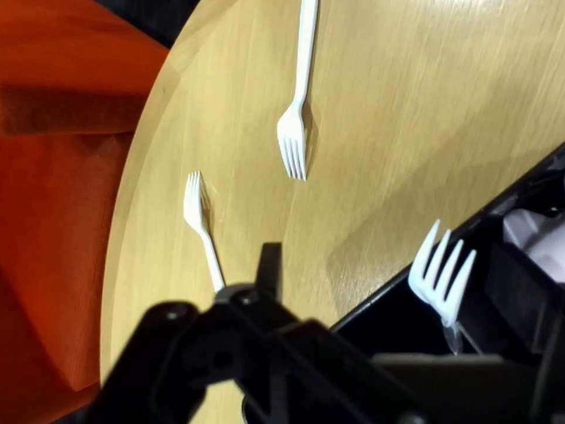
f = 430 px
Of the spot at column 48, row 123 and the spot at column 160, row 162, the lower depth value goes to the spot at column 160, row 162.
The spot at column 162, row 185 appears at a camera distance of 18.9 inches.
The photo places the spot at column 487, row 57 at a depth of 9.3 inches.
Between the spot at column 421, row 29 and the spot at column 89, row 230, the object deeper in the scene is the spot at column 89, row 230.
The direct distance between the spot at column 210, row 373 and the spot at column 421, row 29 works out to 9.2 inches.
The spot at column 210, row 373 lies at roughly 4.6 inches from the camera.
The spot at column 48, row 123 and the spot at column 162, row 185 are 11.2 inches apart.
